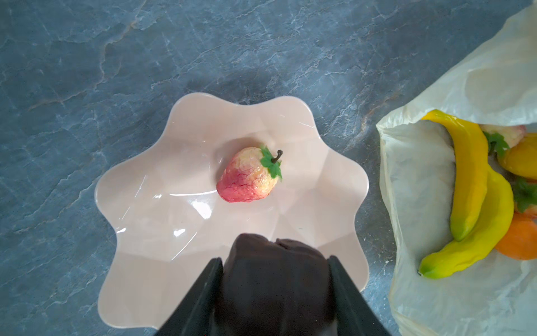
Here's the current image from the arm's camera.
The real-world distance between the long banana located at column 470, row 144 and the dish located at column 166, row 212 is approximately 39.9 centimetres.
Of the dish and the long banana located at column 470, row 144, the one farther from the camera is the long banana.
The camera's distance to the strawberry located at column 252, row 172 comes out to 17.7 centimetres.
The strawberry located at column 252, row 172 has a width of 6.0 centimetres.
